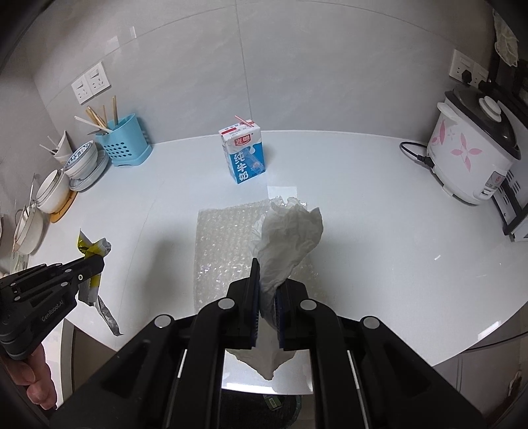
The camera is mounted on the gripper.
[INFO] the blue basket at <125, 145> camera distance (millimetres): 425
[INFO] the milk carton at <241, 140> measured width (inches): 3
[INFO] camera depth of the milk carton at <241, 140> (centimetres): 32
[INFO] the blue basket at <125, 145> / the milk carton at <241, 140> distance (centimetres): 36
